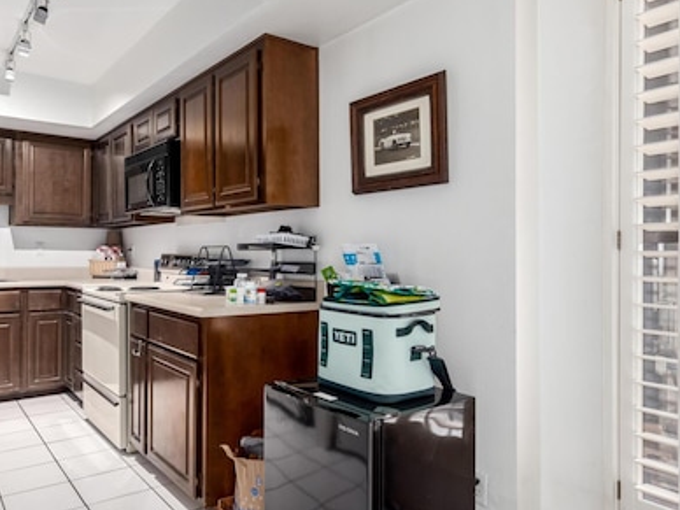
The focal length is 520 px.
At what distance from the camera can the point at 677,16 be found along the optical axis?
1.76 m

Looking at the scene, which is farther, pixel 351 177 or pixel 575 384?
pixel 351 177

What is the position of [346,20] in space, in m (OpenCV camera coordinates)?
(0.02, -1.14, 2.50)

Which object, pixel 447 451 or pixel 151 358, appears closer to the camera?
pixel 447 451

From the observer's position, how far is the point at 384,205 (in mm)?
2453

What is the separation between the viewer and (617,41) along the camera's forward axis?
1.87 metres

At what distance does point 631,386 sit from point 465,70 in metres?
1.27

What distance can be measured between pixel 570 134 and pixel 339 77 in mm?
1180

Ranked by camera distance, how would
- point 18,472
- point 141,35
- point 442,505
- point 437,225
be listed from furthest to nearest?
1. point 141,35
2. point 18,472
3. point 437,225
4. point 442,505

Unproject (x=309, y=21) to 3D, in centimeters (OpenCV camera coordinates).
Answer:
(-16, -113, 248)

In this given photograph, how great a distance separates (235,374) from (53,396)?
259 centimetres

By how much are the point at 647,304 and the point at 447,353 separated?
0.70 m

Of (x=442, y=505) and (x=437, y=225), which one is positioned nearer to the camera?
(x=442, y=505)

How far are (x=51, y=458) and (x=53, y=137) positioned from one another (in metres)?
2.89

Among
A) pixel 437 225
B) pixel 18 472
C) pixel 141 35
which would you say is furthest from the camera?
pixel 141 35

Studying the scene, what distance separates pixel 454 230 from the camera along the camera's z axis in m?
2.17

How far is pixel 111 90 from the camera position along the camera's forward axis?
3891 mm

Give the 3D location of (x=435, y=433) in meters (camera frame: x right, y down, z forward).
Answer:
(0.29, 0.57, 1.73)

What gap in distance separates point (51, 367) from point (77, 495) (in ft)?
6.30

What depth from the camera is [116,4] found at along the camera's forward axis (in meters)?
2.87

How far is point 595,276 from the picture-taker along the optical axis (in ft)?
6.39

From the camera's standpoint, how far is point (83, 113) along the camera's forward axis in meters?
4.19

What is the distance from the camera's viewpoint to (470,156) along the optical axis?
2.11 m
